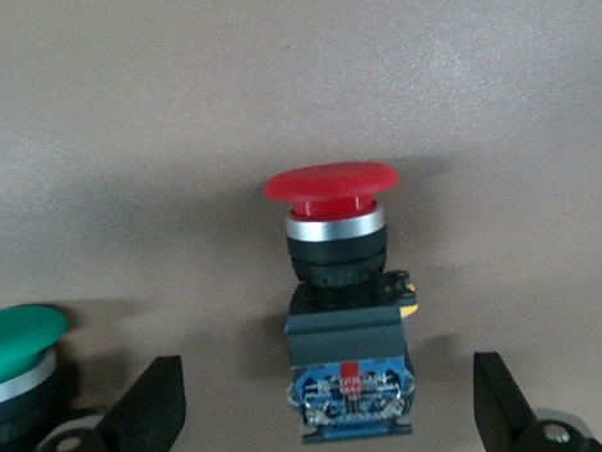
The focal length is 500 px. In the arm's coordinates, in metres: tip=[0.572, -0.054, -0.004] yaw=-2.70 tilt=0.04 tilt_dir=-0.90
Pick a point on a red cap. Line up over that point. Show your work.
Red cap: at (330, 184)
Going straight down, the gripper lands at: (328, 363)
Error right in the picture ≈ 0.004 m
Error up in the picture ≈ 0.061 m
Picture right, in the arm's axes = (cos(yaw), sin(yaw)) = (cos(-2.70), sin(-2.70)) = (-0.904, -0.427)
Picture up, in the arm's axes = (-sin(yaw), cos(yaw)) = (0.427, -0.904)
Move = error right × picture right + error up × picture up = 0.004 × (-0.904, -0.427) + 0.061 × (0.427, -0.904) = (0.022, -0.057) m
New position = tip + move = (0.572, -0.054) + (0.022, -0.057) = (0.594, -0.111) m
Distance to move = √(0.022² + (-0.057)²) = 0.061 m
Lined up to begin with (within 0.02 m)? 0.061 ≥ 0.02, so no
